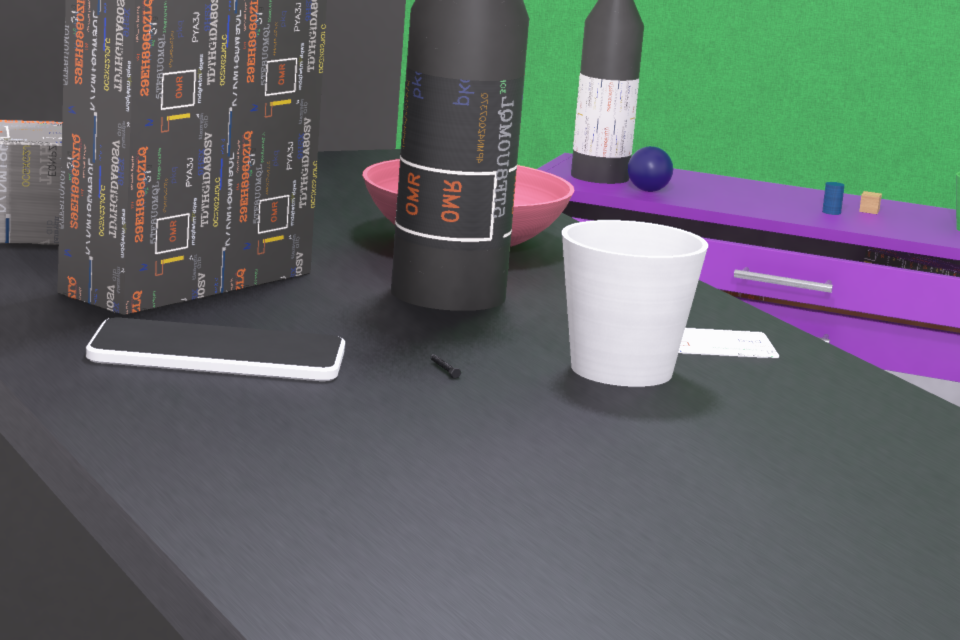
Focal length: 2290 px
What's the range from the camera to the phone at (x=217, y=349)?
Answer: 1.33 meters
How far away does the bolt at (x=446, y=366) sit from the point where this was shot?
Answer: 1.34 meters
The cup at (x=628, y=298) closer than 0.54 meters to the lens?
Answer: No
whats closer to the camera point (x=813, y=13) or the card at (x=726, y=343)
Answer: The card at (x=726, y=343)
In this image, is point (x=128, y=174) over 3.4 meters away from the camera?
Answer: No
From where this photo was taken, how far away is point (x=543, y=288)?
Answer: 1.54 meters
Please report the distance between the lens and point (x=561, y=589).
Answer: 1.04 meters
